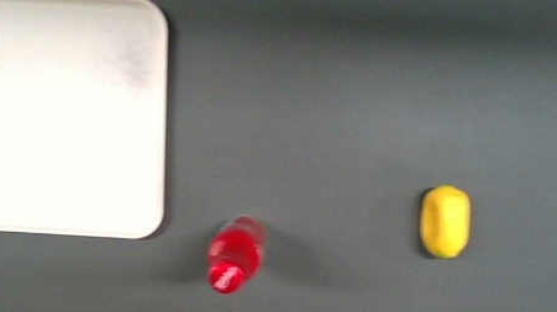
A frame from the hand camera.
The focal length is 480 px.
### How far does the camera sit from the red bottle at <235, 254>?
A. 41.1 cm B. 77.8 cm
A

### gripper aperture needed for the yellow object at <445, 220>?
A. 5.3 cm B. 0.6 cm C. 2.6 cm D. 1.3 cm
A

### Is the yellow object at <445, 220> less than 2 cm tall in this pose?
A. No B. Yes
A

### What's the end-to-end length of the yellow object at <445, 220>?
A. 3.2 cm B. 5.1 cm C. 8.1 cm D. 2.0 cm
C

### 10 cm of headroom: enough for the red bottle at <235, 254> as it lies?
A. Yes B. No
B

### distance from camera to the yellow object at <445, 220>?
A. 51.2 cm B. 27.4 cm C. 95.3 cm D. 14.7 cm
A

